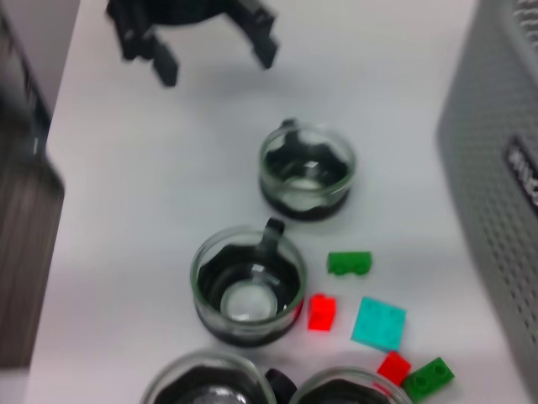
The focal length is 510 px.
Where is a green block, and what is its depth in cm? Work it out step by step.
Location: (349, 263)
Opposite edges: (327, 263), (372, 263)
Span in pixels = 372 - 327 = 45 px
Physical span ≈ 3.3 cm
Distance = focal length · physical span / span in pixels = 510 · 3.3 / 45 = 37.4 cm
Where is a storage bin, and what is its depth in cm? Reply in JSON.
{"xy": [503, 167], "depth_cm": 33.9}
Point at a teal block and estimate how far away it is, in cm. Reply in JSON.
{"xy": [378, 324], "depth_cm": 34.8}
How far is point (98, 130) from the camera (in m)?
0.473
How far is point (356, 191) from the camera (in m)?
0.435
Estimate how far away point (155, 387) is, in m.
0.302
